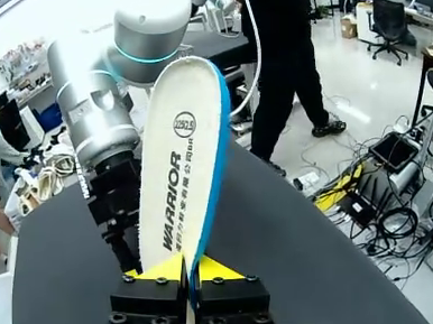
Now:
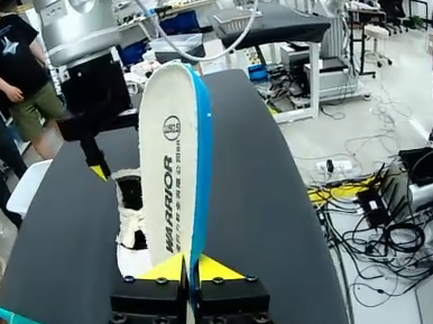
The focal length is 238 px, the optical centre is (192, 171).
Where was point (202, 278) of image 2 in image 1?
on the gripper
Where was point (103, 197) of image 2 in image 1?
out of view
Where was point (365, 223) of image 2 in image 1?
[356, 227]
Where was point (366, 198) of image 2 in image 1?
[348, 204]
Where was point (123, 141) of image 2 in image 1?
[100, 255]
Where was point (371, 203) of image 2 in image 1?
[355, 206]
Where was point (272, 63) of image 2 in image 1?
hidden
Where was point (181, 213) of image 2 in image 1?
moved
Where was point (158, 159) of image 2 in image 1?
moved
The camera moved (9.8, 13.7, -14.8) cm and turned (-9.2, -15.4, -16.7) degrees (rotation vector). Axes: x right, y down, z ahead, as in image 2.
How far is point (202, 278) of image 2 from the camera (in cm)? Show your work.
Same point in image 1: it moves with the camera, so can't triangulate
Depth by eye ≈ 9.2 cm
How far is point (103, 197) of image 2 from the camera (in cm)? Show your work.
Same point in image 1: out of view, so can't triangulate
Depth by eye ≈ 50.7 cm
